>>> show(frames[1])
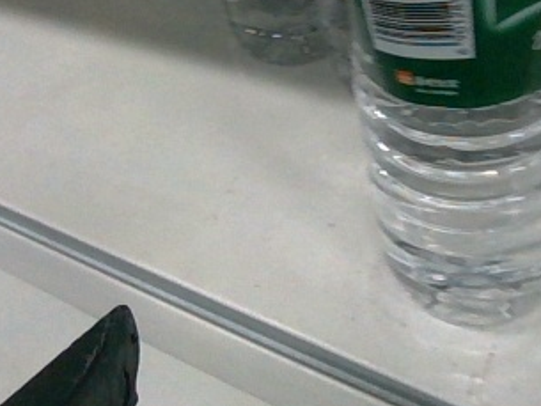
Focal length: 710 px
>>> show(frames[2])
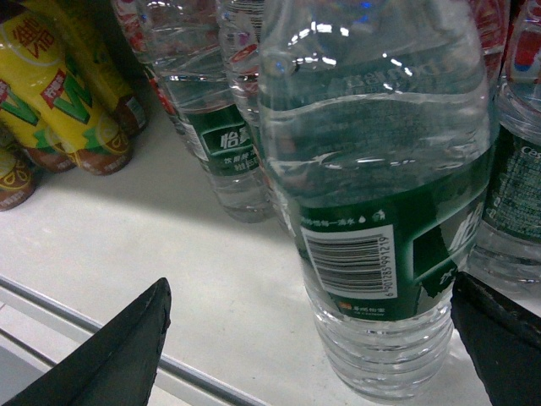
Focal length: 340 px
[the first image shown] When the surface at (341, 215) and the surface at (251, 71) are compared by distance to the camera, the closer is the surface at (341, 215).
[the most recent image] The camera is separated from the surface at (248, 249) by 27.9 cm.
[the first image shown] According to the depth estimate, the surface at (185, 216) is 29.7 cm from the camera.
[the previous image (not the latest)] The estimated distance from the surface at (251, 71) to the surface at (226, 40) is 3.3 cm.
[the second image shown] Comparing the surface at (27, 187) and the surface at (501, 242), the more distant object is the surface at (27, 187).
